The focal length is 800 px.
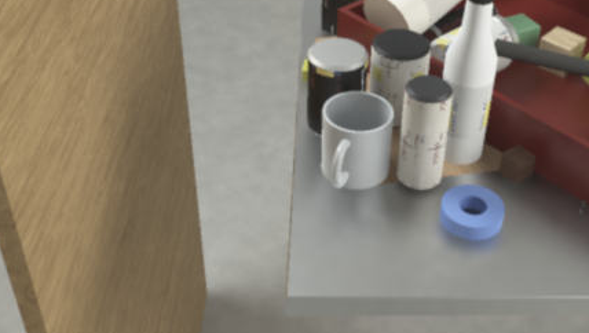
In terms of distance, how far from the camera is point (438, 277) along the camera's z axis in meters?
0.84

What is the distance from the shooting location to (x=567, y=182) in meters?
0.93

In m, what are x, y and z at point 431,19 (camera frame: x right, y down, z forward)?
(0.189, -0.203, 1.094)

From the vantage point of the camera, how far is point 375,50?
986 mm

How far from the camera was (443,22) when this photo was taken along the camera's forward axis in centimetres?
114.0

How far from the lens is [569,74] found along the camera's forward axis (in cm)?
112.9

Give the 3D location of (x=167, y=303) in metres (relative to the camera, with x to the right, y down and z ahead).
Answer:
(-0.225, 0.244, 1.497)

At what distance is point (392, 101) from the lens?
1008mm

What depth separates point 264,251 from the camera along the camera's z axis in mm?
2130

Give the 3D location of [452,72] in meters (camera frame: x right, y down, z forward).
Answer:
(0.181, -0.108, 0.908)

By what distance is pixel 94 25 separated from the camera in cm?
97.7

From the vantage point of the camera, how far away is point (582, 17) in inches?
49.68
